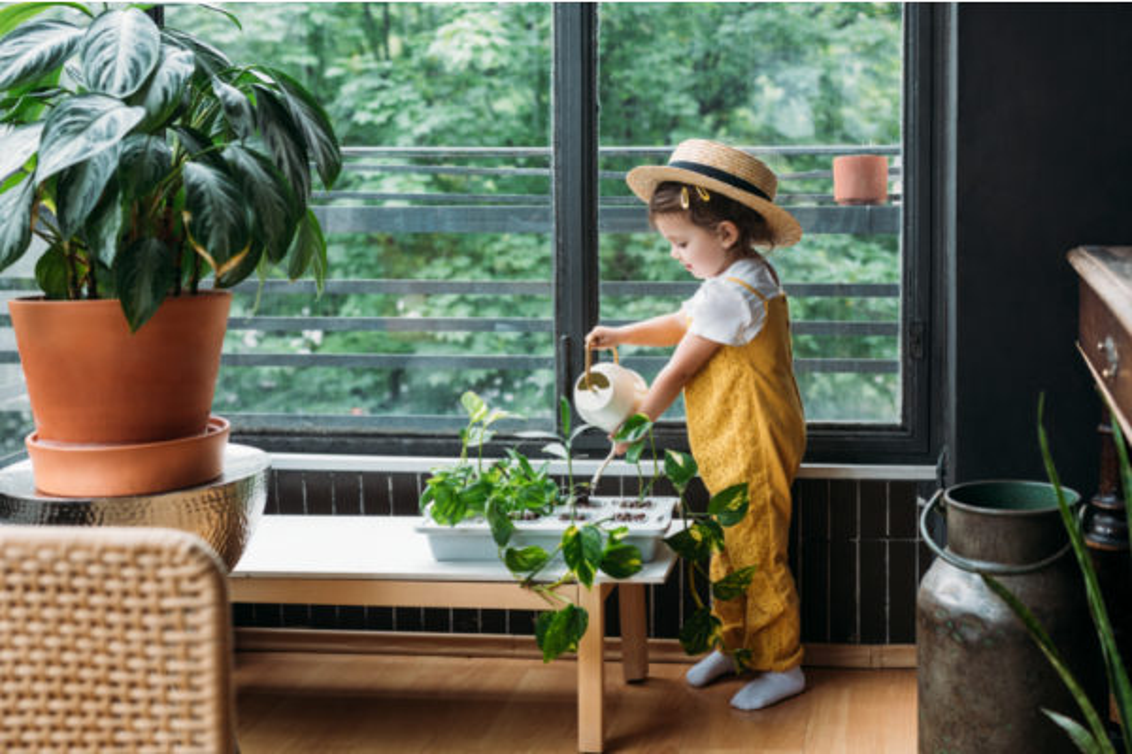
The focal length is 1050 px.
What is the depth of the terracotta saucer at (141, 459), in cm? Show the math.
Opposite edges: (29, 459), (227, 442)
Real size ≈ 31.2 cm
Size in the image = √((227 − 29)² + (459 − 442)²) = 199 px
Distance from the camera = focal length × real size ÷ size in the image = 1050 × 31.2 ÷ 199 = 164.6 cm
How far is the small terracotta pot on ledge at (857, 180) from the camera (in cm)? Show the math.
Opposite edges: (833, 180), (887, 180)
Real size ≈ 12.4 cm
Size in the image = 887 − 833 = 54 px
Distance from the camera = focal length × real size ÷ size in the image = 1050 × 12.4 ÷ 54 = 241.1 cm
